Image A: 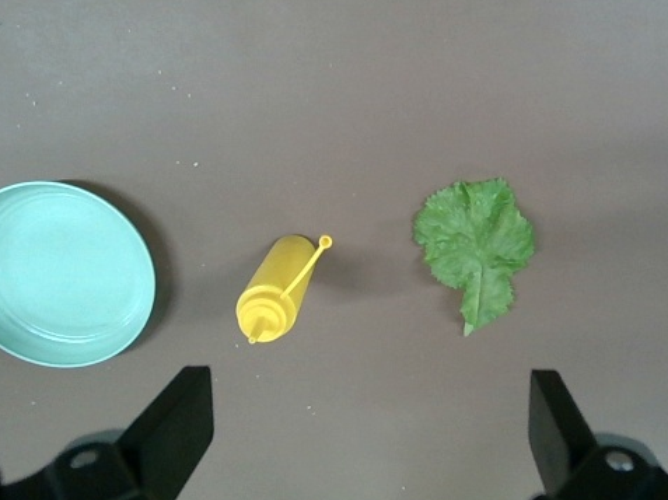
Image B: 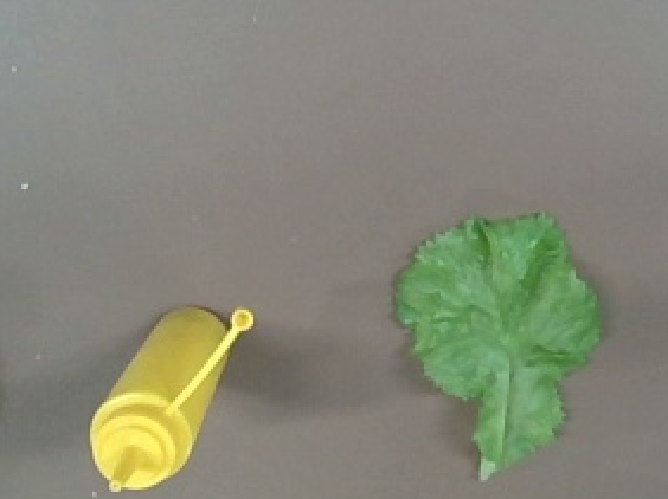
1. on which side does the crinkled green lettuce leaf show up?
right
